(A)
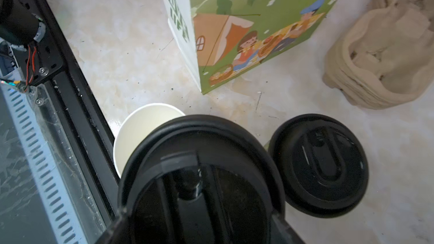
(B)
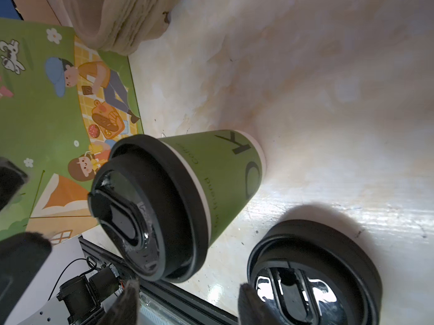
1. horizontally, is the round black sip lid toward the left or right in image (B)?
left
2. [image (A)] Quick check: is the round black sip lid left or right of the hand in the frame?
right
